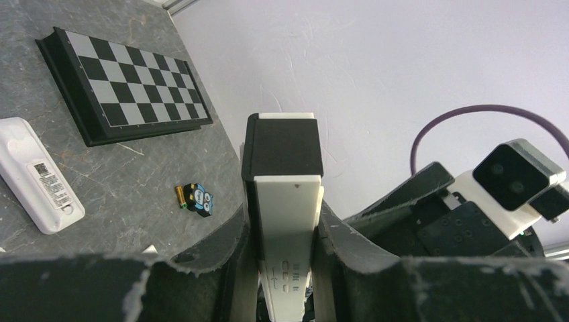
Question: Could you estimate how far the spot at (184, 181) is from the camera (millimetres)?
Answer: 573 mm

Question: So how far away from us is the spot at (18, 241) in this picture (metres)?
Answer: 0.293 m

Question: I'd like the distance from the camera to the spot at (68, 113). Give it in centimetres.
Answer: 39.4 cm

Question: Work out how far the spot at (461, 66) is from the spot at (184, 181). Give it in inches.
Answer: 28.0 in

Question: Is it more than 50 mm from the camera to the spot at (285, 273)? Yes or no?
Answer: yes

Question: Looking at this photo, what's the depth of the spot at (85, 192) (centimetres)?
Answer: 37.7 cm

